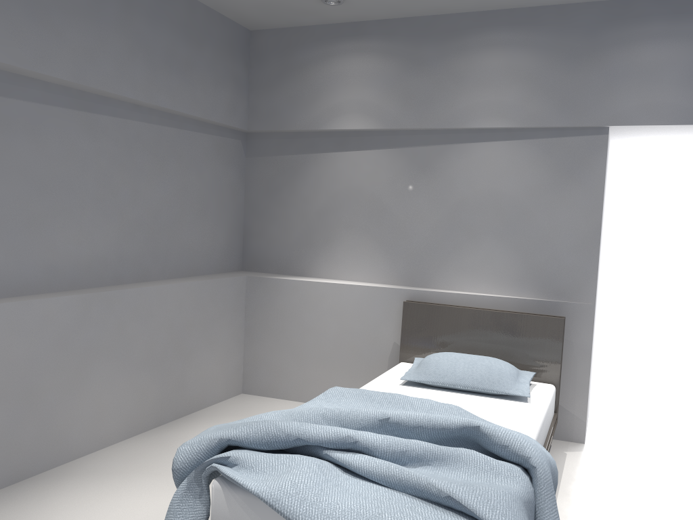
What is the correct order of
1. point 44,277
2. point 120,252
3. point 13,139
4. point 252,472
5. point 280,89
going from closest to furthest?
point 252,472 → point 13,139 → point 44,277 → point 120,252 → point 280,89

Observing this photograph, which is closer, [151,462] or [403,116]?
[151,462]

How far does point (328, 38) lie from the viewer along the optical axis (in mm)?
4323

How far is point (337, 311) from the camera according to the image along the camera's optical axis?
429cm

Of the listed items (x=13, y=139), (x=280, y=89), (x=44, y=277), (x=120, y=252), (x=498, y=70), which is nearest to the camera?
(x=13, y=139)

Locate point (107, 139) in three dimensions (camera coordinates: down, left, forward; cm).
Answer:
(-70, 139, 348)

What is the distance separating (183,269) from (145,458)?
4.43ft

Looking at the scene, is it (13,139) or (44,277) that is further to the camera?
(44,277)

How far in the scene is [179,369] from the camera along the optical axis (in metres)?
3.93

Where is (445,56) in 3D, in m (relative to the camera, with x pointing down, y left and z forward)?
(-1.36, -0.66, 4.01)

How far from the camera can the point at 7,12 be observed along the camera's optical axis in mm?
2714

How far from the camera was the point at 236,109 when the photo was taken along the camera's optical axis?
4.46 metres

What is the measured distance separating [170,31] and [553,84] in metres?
2.42

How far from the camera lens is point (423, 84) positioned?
13.4 ft

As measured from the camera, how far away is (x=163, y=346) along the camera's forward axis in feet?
12.4

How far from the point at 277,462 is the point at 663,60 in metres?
3.16

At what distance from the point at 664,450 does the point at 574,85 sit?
2.36 m

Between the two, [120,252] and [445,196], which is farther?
[445,196]

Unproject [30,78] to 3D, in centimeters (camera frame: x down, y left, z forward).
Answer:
(-91, 158, 300)

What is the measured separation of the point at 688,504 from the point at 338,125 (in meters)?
3.13

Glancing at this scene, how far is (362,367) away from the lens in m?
4.25

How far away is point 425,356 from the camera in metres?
3.99

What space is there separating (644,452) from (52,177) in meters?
3.82
